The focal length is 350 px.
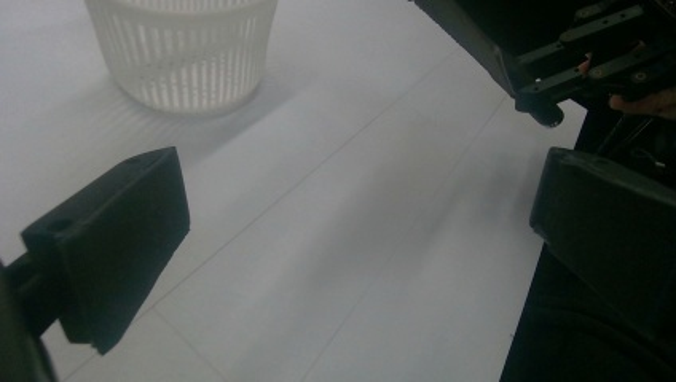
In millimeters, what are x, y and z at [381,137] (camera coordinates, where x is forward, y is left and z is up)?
(337, -42, 52)

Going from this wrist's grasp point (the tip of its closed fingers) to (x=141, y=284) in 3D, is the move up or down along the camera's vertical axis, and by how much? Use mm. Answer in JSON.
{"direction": "down", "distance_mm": 23}

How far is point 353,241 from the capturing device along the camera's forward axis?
10.35 inches

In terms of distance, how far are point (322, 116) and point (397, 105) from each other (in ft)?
0.31

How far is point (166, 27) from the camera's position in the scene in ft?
0.67

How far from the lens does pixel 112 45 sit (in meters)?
0.23

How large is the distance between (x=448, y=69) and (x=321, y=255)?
328 millimetres

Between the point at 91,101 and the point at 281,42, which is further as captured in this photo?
the point at 281,42

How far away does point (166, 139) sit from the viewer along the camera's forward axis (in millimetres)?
261

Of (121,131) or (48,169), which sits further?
(121,131)

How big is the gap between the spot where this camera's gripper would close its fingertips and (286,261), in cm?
14.6

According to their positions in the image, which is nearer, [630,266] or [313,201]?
[630,266]

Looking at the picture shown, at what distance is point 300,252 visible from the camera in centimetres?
24.5

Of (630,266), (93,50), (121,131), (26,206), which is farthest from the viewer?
(93,50)

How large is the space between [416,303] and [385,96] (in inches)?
8.76

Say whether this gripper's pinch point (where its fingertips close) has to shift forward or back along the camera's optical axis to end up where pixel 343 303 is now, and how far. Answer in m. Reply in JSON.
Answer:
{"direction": "forward", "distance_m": 0.126}

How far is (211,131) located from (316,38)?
18.9cm

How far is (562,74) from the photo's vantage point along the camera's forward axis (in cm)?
23.4

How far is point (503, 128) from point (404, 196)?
19.6cm

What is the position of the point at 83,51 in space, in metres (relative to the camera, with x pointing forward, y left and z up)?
(0.283, 0.210, 0.115)

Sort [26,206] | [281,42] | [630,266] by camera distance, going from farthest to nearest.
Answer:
1. [281,42]
2. [26,206]
3. [630,266]

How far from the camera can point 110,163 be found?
237 millimetres

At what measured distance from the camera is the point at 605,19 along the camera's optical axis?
239mm

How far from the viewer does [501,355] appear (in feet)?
0.81

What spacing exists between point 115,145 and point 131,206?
219mm

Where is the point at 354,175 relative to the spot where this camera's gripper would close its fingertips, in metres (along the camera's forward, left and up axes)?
(0.192, -0.010, 0.009)

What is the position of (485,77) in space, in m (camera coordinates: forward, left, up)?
(0.469, -0.200, 0.156)
